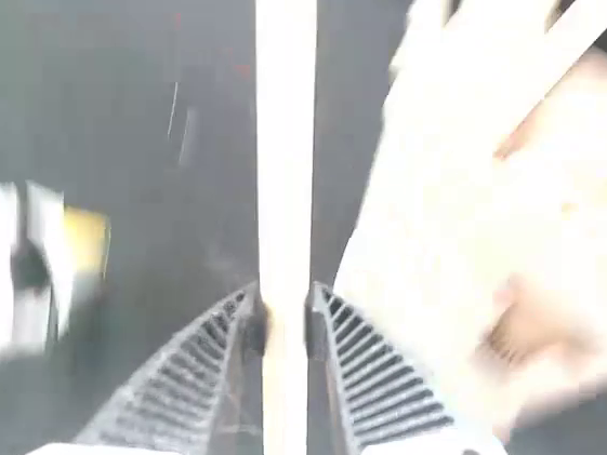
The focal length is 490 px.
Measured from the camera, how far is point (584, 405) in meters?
0.31

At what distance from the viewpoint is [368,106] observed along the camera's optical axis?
414mm

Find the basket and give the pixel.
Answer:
[491, 193]

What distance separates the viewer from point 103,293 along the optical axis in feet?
1.05

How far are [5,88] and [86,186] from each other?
0.12 m

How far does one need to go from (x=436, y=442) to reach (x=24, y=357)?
290 mm

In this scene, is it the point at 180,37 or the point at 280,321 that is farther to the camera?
the point at 180,37

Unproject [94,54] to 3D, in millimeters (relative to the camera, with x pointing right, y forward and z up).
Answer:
(-177, 424, 147)

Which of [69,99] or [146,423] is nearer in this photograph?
[146,423]

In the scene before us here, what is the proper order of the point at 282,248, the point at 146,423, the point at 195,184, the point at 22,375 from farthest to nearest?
1. the point at 195,184
2. the point at 22,375
3. the point at 282,248
4. the point at 146,423

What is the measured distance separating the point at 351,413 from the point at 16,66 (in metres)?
0.44

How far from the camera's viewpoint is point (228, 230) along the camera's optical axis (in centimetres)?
34.7

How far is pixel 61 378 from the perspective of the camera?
29.2 centimetres

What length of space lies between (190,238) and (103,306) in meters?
0.07

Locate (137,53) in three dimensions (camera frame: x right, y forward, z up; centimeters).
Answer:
(-14.2, 42.7, 14.9)

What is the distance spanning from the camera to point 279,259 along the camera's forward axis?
13.0 cm

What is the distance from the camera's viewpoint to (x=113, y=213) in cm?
34.9

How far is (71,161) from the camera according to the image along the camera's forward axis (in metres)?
0.37

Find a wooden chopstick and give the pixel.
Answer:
(285,141)
